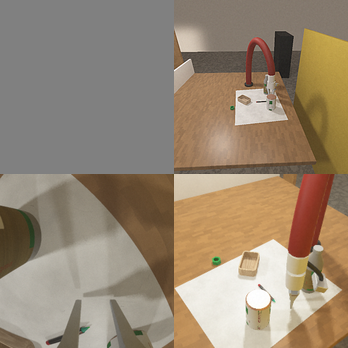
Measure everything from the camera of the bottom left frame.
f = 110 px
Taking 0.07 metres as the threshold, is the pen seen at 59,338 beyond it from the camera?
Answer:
yes
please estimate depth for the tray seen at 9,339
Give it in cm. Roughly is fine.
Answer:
13 centimetres
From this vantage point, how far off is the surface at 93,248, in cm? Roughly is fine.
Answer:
10 centimetres
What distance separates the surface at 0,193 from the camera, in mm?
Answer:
84 millimetres
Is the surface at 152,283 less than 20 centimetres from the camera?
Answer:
yes
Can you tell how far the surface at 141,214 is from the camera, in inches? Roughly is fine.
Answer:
4 inches
